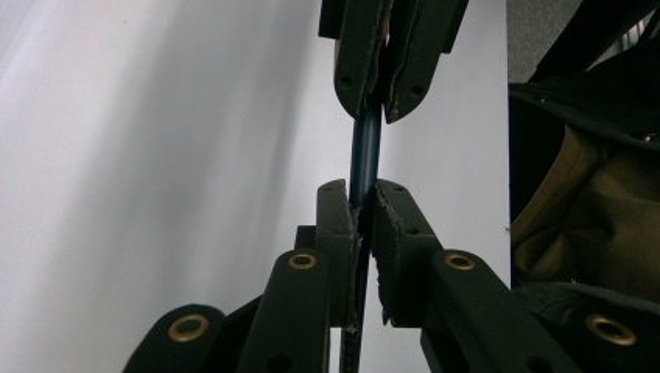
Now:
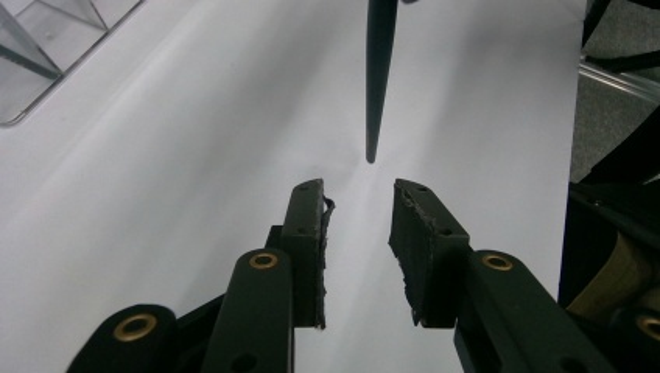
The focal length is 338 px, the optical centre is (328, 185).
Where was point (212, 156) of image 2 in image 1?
[127, 135]
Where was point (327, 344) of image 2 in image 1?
hidden
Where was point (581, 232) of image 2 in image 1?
[531, 131]
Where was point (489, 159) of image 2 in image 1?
hidden
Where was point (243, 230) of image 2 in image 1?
[182, 207]
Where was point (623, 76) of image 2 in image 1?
out of view
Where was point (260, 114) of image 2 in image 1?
[171, 77]
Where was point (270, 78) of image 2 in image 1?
[172, 34]
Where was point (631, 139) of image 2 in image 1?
[568, 28]
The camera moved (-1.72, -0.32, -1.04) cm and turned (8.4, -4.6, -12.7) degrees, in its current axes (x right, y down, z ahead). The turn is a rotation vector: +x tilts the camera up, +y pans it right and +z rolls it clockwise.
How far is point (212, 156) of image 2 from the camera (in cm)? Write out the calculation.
Same point in image 1: (127, 135)
Lens distortion: small
Corrected for the turn = (127, 135) rotated by (-8.4, 4.6, 12.7) degrees = (175, 148)
Parallax in x = 175 − 212 = -37 px
Pixels from centre = 175 − 328 = -153 px
Depth = (focal length × move right − pixels from centre × move ahead) ÷ parallax = (338 × (-1.72) − (-153) × (-1.04)) ÷ (-37) = (-581.36 − 159.12) ÷ (-37) = -740.48 ÷ (-37) = 20.0 cm
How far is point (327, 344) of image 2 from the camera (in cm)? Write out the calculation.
Same point in image 1: hidden, so can't triangulate
Depth by eye ≈ 16.4 cm
